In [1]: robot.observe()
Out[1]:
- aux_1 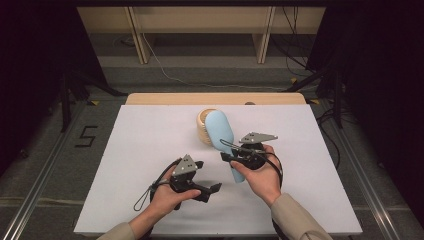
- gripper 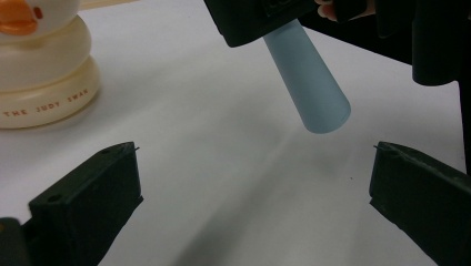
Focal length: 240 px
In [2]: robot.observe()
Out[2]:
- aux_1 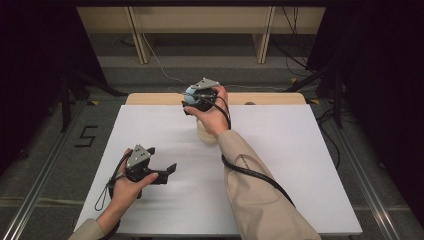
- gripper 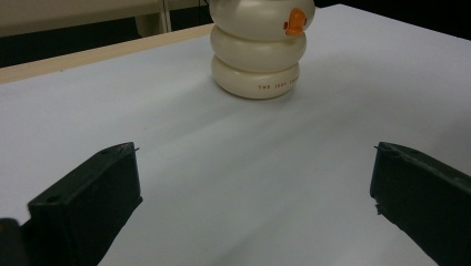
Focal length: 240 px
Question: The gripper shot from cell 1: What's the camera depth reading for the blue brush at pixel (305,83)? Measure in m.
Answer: 0.130 m, roughly.

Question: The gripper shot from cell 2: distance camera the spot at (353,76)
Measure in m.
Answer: Somewhere near 0.319 m.

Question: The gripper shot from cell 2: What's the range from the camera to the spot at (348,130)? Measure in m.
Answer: 0.242 m from the camera.

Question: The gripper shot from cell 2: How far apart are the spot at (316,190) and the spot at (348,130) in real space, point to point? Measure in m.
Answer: Just about 0.087 m.

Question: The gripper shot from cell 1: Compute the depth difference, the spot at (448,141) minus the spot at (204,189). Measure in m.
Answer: 0.081 m behind.

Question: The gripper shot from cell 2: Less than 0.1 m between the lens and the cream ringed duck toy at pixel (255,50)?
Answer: No.

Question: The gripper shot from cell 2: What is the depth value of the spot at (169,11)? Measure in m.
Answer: The depth is 1.685 m.

